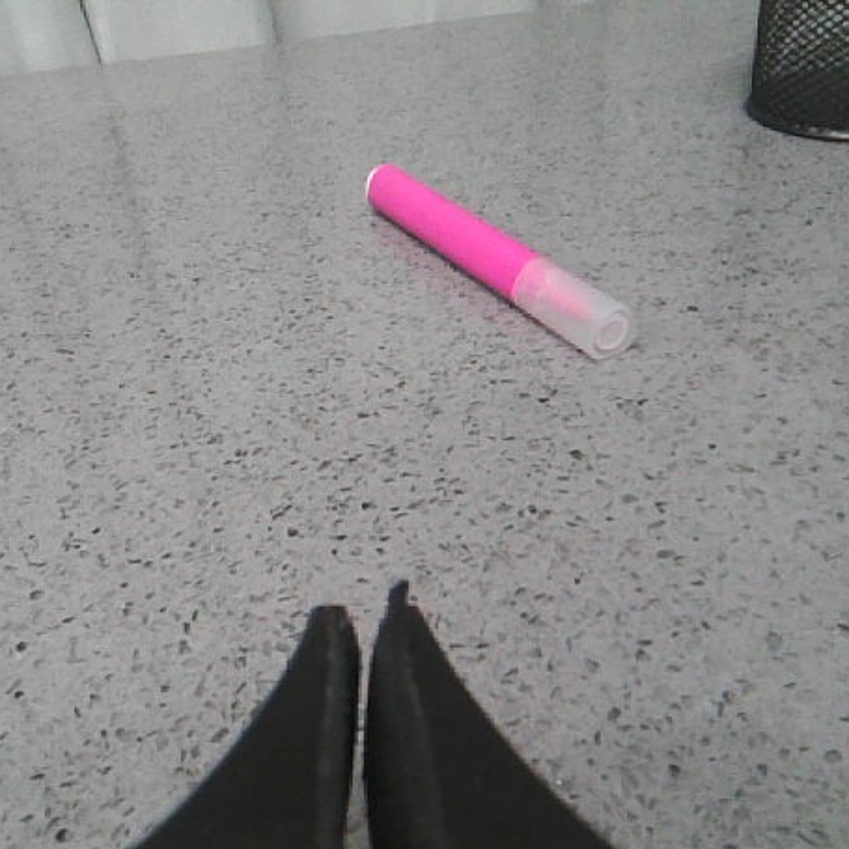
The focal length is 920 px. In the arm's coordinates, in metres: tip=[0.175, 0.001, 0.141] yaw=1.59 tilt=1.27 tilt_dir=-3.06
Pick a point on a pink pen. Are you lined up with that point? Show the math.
Pink pen: pixel (495, 254)
Spot straight below the gripper: (405, 838)
Offset right in the image ≈ 0.032 m
Offset up in the image ≈ 0.168 m
Image right, in the arm's axes = (cos(yaw), sin(yaw)) = (cos(1.59), sin(1.59)) = (-0.019, 1.000)
Image up, in the arm's axes = (-sin(yaw), cos(yaw)) = (-1.000, -0.019)
Move = offset right × image right + offset up × image up = 0.032 × (-0.019, 1.000) + 0.168 × (-1.000, -0.019) = (-0.169, 0.029) m
Target = tip + move = (0.175, 0.001) + (-0.169, 0.029) = (0.006, 0.030) m
Distance to move = √((-0.169)² + 0.029²) = 0.171 m
Lined up (within 0.02 m)? 0.171 ≥ 0.02, so no
